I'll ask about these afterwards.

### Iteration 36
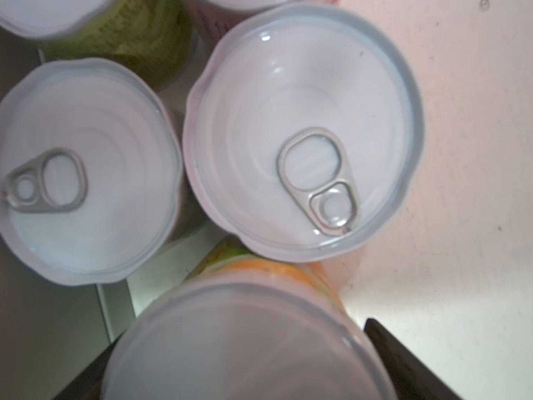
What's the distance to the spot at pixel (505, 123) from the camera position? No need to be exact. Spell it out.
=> thirteen centimetres

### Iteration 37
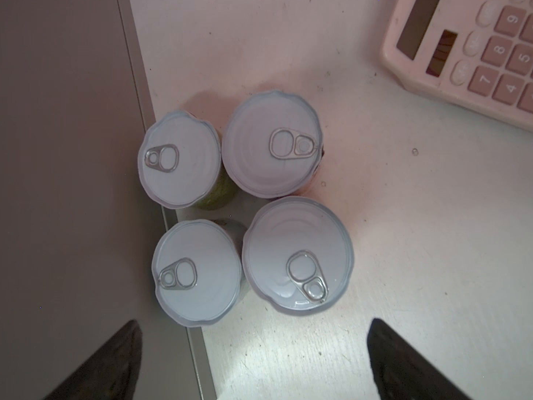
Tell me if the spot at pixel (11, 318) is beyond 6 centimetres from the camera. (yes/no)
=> yes
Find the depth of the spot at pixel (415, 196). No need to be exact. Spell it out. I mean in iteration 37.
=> twenty-one centimetres
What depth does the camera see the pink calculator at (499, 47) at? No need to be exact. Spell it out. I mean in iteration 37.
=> nineteen centimetres
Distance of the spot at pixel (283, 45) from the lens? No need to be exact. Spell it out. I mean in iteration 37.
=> twenty-four centimetres
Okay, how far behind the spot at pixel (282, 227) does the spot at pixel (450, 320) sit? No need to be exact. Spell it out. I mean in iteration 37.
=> three centimetres
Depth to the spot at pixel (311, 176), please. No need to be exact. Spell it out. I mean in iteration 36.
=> eight centimetres
